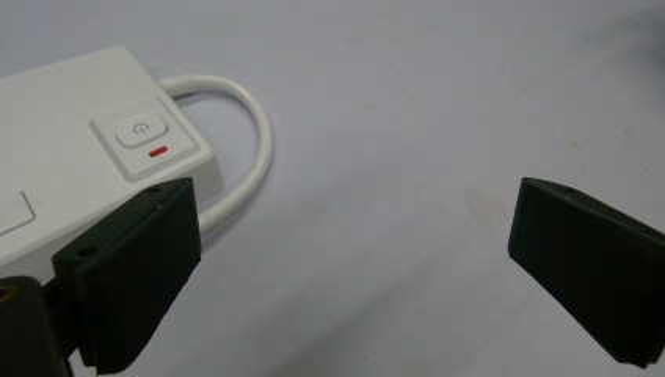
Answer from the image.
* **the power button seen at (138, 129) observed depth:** 13.3 cm.
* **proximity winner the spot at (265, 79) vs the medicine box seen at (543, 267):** Not in frame.
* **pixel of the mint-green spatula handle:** Mint-green spatula handle not found.
